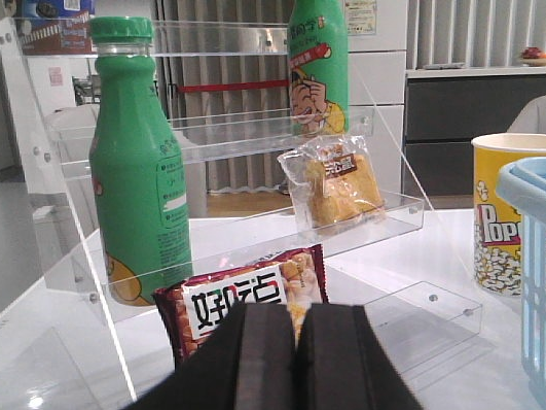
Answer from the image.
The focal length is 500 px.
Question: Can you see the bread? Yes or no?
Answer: yes

